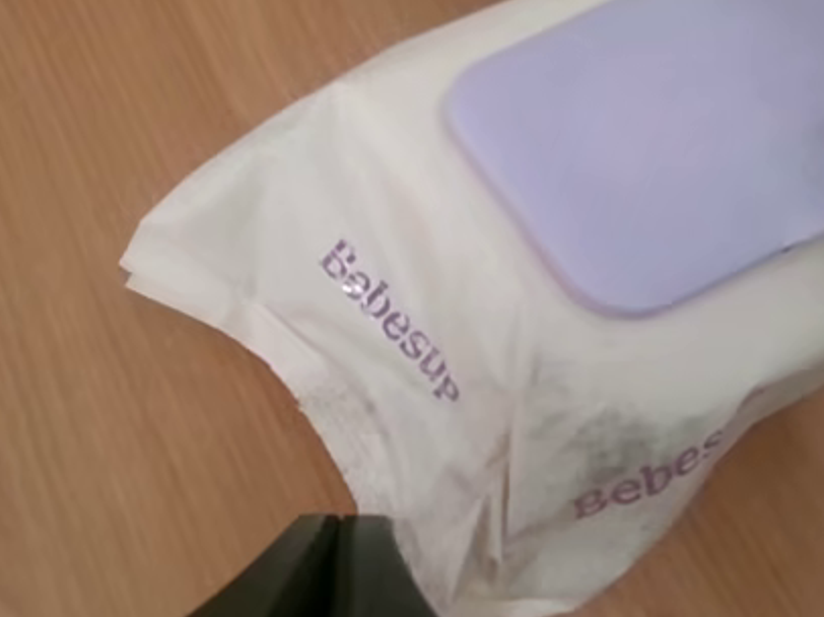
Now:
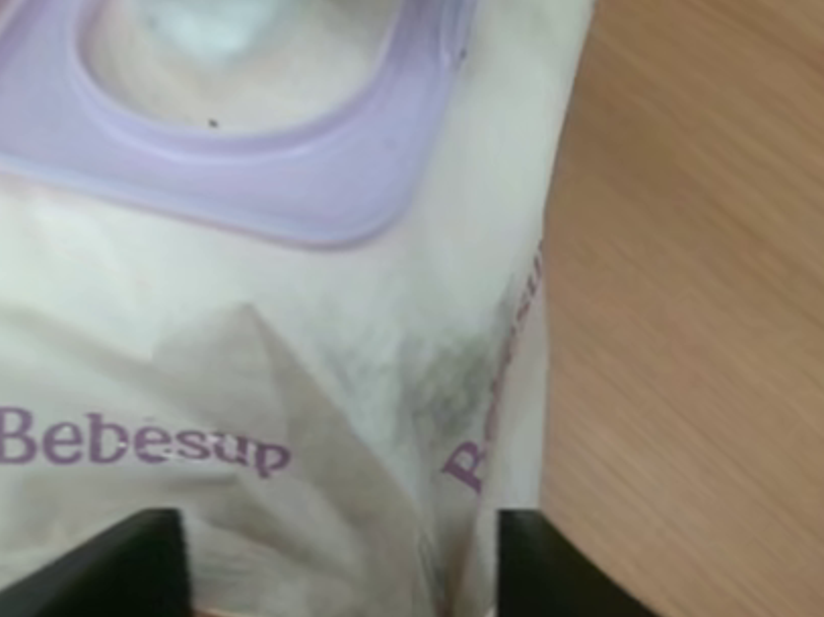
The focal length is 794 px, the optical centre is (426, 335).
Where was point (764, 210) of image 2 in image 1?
out of view
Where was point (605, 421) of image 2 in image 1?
[785, 526]
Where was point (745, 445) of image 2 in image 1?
out of view
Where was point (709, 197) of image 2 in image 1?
out of view
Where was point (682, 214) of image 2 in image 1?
out of view
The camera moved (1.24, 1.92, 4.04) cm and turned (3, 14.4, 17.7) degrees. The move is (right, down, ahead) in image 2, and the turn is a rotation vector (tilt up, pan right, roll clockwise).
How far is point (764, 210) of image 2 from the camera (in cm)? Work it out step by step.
Same point in image 1: out of view, so can't triangulate
Estimated depth ≈ 23.1 cm
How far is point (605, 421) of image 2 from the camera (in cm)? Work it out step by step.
Same point in image 1: (785, 526)
Lens distortion: small
Corrected for the turn = (785, 526) rotated by (-3, -14.4, -17.7) degrees = (613, 471)
Shift in y = 471 - 421 = 50 px
Pixels from centre = 471 - 335 = 136 px
Depth = (focal length * move down - pixels from centre * move ahead) / shift = (794 * 1.92 - 136 * 4.04) / 50 = (1524.48 - 549.44) / 50 = 975.04 / 50 = 19.5 cm
